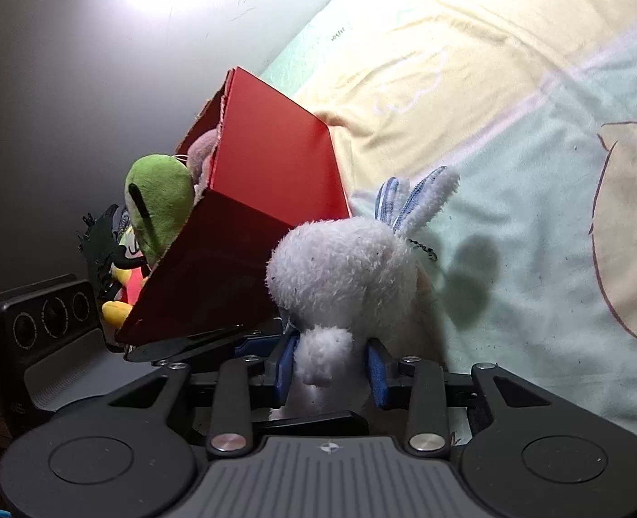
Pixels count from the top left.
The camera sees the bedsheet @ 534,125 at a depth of 17.5 centimetres.
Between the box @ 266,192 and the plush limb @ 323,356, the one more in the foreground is the plush limb.
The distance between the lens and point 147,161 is 28.9 centimetres.
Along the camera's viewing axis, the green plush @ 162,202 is 28.6 centimetres out.
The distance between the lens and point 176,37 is 58.0 centimetres.
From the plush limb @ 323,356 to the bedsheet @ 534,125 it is 19.3 centimetres.
